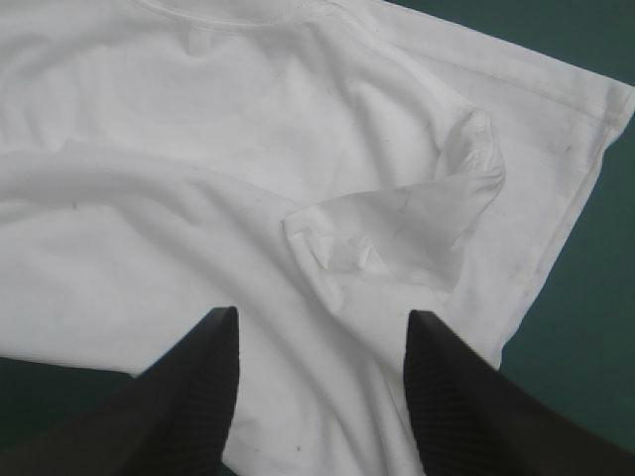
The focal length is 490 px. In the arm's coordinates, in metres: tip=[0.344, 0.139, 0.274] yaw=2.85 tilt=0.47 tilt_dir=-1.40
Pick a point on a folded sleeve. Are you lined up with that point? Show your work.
Folded sleeve: pixel (417, 228)
Spot straight below the gripper: (381, 285)
Gap right in the image ≈ 0.021 m
Gap up in the image ≈ 0.035 m
Image right, in the arm's axes = (cos(yaw), sin(yaw)) = (cos(2.85), sin(2.85)) = (-0.958, 0.287)
Image up, in the arm's axes = (-sin(yaw), cos(yaw)) = (-0.287, -0.958)
Move = gap right * image right + gap up * image up = 0.021 * (-0.958, 0.287) + 0.035 * (-0.287, -0.958) = (-0.030, -0.028) m
New position = tip + move = (0.344, 0.139) + (-0.030, -0.028) = (0.314, 0.111) m
Distance to move = sqrt((-0.030)^2 + (-0.028)^2) = 0.041 m
Lined up (within 0.02 m)? 0.041 >= 0.02, so no
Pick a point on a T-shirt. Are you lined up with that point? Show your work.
T-shirt: pixel (249, 149)
Spot straight below the gripper: (381, 285)
Gap right in the image ≈ -0.087 m
Gap up in the image ≈ 0.086 m
Image right, in the arm's axes = (cos(yaw), sin(yaw)) = (cos(2.85), sin(2.85)) = (-0.958, 0.287)
Image up, in the arm's axes = (-sin(yaw), cos(yaw)) = (-0.287, -0.958)
Move = gap right * image right + gap up * image up = -0.087 * (-0.958, 0.287) + 0.086 * (-0.287, -0.958) = (0.059, -0.107) m
New position = tip + move = (0.344, 0.139) + (0.059, -0.107) = (0.403, 0.032) m
Distance to move = sqrt(0.059^2 + (-0.107)^2) = 0.122 m
Lined up (within 0.02 m)? 0.122 >= 0.02, so no
